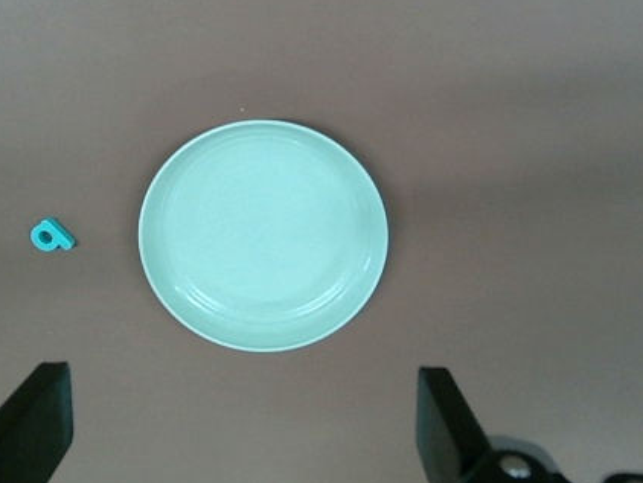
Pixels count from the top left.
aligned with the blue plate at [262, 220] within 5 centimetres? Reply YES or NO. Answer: YES
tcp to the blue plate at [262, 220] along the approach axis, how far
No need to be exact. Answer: Something like 32 centimetres.
